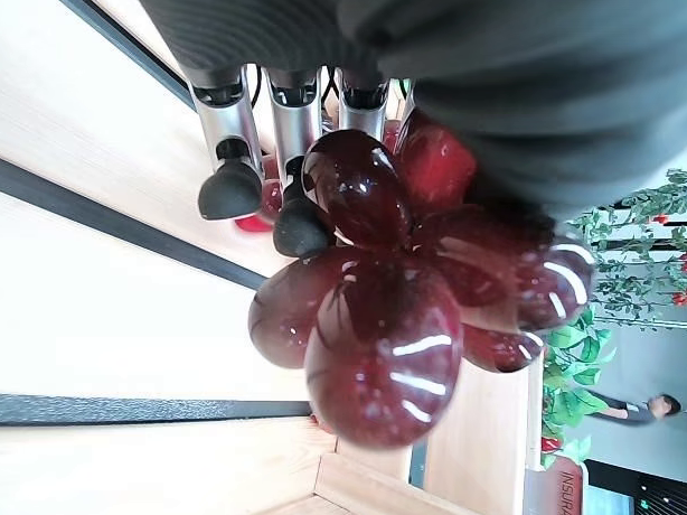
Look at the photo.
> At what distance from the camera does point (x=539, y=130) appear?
About 51 millimeters
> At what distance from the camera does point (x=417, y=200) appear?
About 84 millimeters
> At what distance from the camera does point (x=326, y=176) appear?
About 83 millimeters
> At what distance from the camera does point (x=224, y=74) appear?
About 95 millimeters
